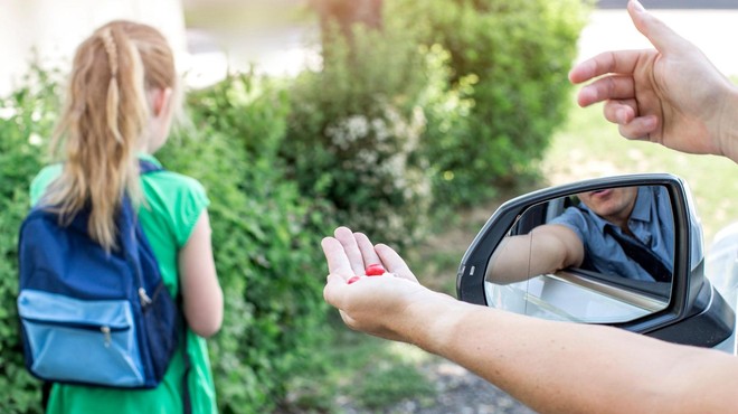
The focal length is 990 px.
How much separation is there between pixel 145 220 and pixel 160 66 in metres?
0.44

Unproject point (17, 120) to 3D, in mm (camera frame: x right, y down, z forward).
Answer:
(-1190, -293, 3352)

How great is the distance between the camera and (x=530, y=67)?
827cm

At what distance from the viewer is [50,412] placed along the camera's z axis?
2.66m

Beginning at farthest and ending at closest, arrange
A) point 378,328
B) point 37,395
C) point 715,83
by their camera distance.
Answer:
1. point 37,395
2. point 715,83
3. point 378,328

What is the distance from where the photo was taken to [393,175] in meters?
6.39

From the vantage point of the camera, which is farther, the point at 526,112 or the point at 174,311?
the point at 526,112

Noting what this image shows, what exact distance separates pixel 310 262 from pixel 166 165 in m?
1.04

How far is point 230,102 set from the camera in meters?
4.64

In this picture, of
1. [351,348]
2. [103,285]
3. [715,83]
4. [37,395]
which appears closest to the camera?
[715,83]

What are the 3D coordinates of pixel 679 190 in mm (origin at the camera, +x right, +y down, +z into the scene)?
(450, -24, 1438)

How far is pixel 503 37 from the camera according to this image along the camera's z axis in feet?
26.5

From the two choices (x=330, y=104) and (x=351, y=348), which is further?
(x=330, y=104)

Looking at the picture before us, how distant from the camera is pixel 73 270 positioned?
7.92 ft

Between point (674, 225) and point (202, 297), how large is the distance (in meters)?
1.48

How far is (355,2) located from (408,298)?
6.42 metres

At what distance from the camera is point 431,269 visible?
6.84m

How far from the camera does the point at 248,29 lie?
246 inches

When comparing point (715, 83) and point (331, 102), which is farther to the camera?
point (331, 102)

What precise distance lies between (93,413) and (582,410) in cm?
188

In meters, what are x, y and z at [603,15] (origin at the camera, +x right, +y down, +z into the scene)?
(3.70, -3.03, 15.66)

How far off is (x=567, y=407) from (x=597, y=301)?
0.46 meters

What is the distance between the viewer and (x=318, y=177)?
6301mm
